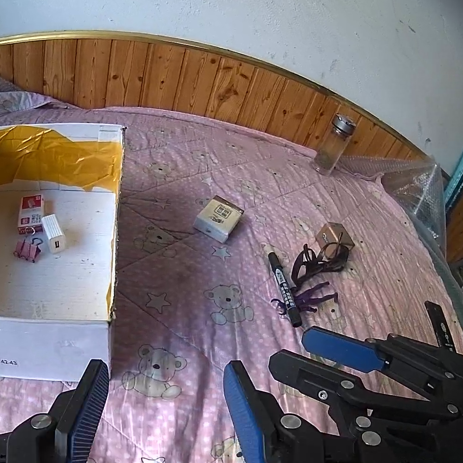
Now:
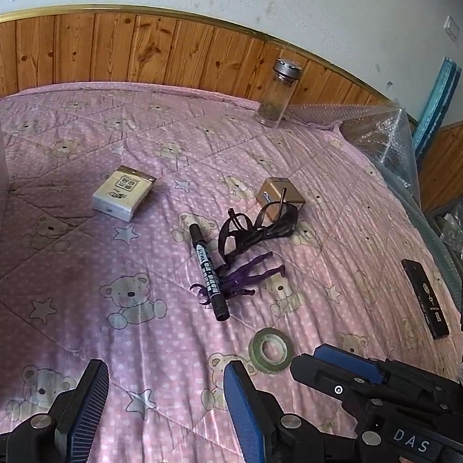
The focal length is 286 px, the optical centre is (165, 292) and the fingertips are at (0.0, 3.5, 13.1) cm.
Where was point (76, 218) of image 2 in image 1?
[180, 232]
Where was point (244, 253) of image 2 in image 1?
[307, 281]
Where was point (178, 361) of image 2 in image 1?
[262, 354]
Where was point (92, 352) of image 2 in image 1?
[200, 340]
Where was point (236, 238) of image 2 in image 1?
[306, 267]
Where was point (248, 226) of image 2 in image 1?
[313, 259]
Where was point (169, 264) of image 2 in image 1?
[255, 281]
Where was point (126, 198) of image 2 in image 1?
[223, 223]
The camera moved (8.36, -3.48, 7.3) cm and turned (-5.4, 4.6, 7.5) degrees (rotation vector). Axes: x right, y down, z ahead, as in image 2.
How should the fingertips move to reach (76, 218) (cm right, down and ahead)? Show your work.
In image 1: (180, 232)
Lens distortion: too large to triangulate
Depth by eye ≈ 32.8 cm
Right of the camera ≈ -10.8 cm
Down from the camera ≈ -9.1 cm
Offset = (right, down, depth) - fingertips = (-10.8, -9.1, 32.8) - (0.0, 3.5, 13.1) = (-10.8, -12.6, 19.7) cm
If I closed now, would that point be between the fingertips? no
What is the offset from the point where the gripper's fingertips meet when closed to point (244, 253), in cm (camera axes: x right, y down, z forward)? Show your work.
In image 1: (307, 281)
Lens distortion: too large to triangulate
Depth by eye ≈ 34.2 cm
Right of the camera ≈ 9.7 cm
Down from the camera ≈ -4.8 cm
Offset = (right, down, depth) - fingertips = (9.7, -4.8, 34.2) - (0.0, 3.5, 13.1) = (9.7, -8.3, 21.1) cm
If I closed now, would that point be between the fingertips? no
